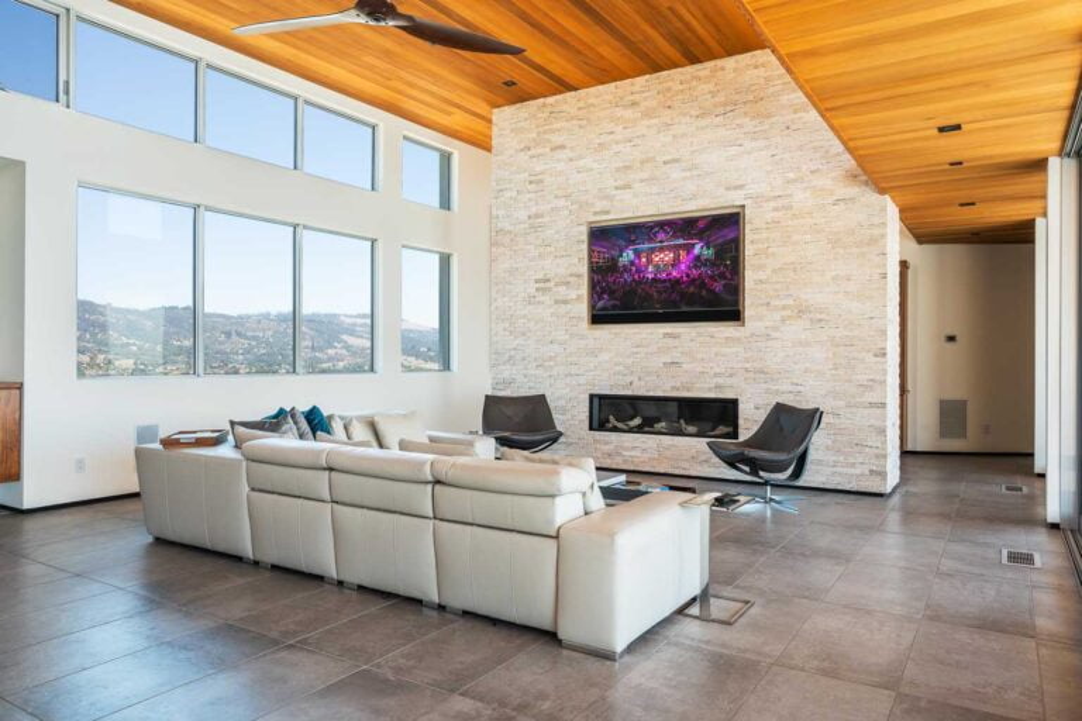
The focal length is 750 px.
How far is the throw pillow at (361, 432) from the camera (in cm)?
626.2
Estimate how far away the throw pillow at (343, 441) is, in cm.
467.6
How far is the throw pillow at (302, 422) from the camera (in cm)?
552.3
